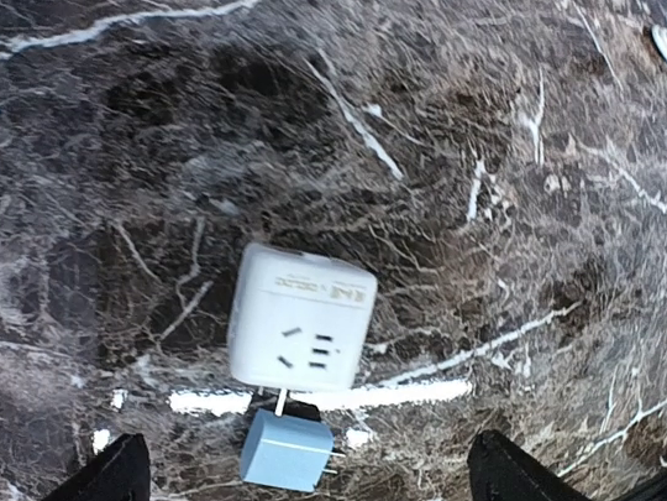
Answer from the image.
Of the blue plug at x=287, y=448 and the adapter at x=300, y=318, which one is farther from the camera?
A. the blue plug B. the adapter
A.

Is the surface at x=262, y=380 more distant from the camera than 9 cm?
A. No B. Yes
B.

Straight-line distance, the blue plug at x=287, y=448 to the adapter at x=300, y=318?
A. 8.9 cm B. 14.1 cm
A.

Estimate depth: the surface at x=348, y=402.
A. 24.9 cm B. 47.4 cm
A.

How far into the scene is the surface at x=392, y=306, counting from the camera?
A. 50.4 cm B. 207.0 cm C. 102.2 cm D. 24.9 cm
D.

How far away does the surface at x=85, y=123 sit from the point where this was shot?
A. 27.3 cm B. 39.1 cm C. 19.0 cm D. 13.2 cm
C.

